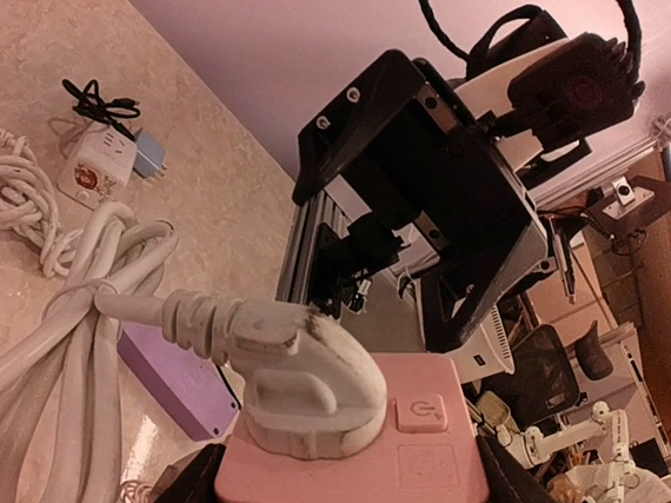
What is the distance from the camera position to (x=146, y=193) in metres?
0.437

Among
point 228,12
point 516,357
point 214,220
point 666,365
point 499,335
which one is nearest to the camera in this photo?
point 214,220

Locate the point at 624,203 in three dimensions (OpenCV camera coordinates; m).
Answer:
(0.643, -0.109, 0.769)

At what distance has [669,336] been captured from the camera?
11.360 feet

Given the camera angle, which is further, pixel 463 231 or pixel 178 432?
pixel 178 432

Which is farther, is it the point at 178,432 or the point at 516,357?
the point at 516,357

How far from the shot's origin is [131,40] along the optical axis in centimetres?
52.6

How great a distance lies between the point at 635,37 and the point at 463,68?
614mm

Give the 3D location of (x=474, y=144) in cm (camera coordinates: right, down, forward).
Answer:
(6.2, -4.8, 17.5)

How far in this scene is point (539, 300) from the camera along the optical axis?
401.8 cm

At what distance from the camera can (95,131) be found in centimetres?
33.3

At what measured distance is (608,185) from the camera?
2.579 ft

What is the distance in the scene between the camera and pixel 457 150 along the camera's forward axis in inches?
7.17

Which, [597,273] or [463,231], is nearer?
[463,231]

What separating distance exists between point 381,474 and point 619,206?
3.109 feet

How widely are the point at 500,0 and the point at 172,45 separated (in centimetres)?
59.4

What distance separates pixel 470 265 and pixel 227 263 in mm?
372

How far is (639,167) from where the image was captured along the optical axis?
2.447 ft

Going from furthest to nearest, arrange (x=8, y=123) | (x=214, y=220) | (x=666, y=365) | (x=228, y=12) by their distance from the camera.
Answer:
(x=666, y=365) > (x=228, y=12) > (x=214, y=220) > (x=8, y=123)

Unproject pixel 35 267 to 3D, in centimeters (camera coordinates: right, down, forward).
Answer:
(-24.8, 1.3, 28.3)

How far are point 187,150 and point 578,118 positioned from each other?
1.668 ft

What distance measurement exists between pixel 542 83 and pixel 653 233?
4587 millimetres

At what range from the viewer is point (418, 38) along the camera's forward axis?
64.9 cm
